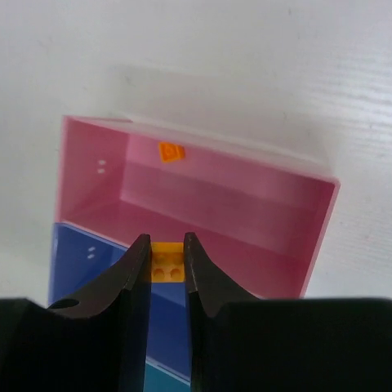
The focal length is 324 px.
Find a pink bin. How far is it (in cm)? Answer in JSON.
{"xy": [244, 204], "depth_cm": 24.0}
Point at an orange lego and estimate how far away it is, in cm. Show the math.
Position in the image: (167, 263)
Opposite edges: (167, 242), (167, 282)
Size in the image = 282 − 242 = 40 px
Actual size ≈ 1.6 cm
Depth = focal length × actual size / size in the image = 324 × 1.6 / 40 = 13.0 cm
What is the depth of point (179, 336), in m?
0.24
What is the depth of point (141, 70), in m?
0.26
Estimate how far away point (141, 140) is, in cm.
26.5
